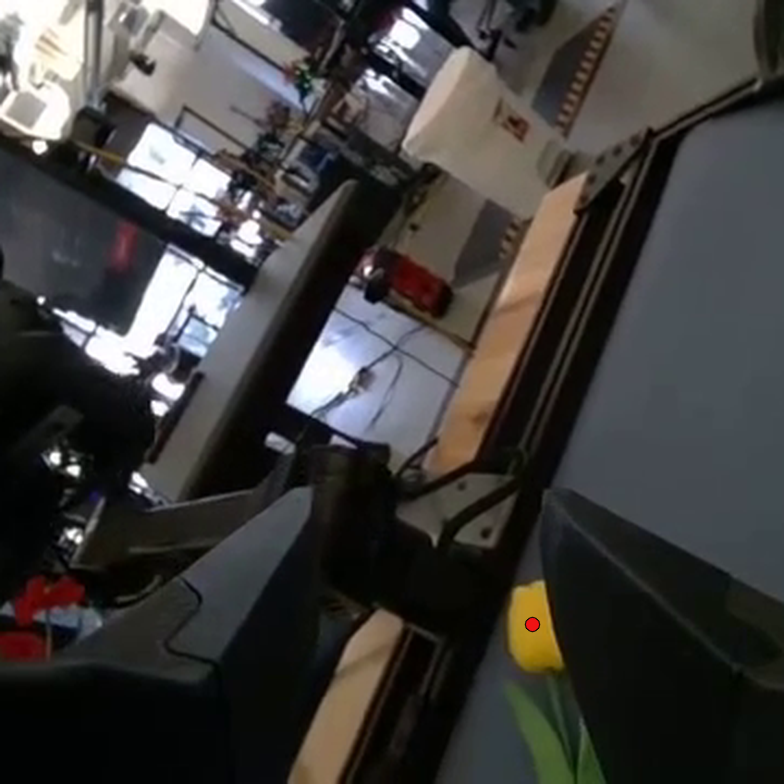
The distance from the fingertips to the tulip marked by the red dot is 27.9 centimeters.
